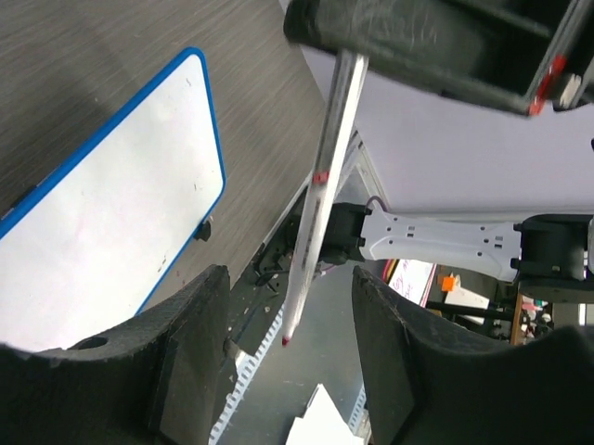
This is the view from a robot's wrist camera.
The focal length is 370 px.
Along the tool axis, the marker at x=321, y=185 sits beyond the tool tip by 1.5 cm.
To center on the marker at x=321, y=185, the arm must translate right.
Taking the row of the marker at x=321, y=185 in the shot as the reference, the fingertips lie below it.
